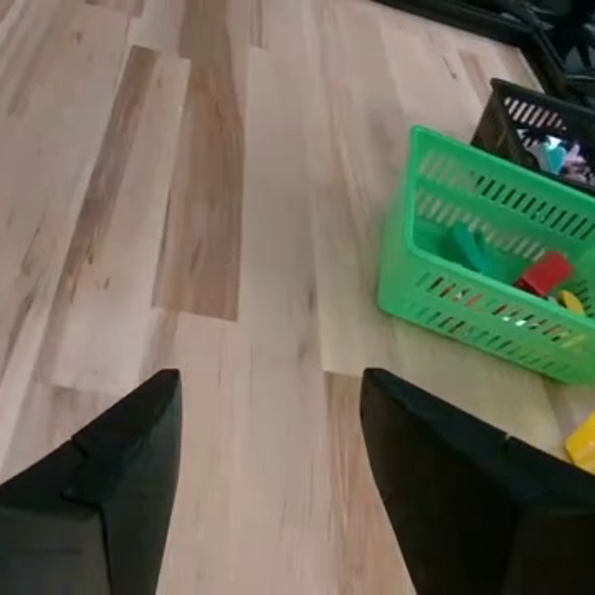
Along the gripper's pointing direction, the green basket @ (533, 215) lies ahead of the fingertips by 24 cm.
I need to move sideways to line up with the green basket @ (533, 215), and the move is 18 cm right.
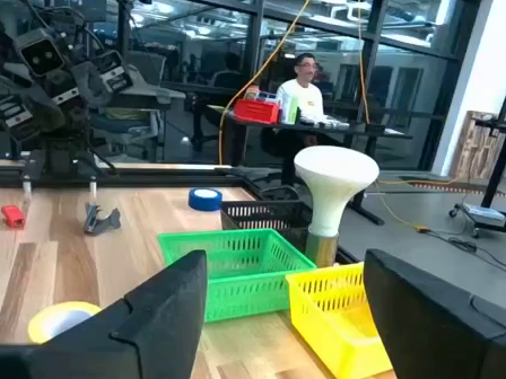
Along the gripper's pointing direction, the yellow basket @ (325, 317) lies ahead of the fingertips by 17 cm.
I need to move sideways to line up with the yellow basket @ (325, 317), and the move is 5 cm right.
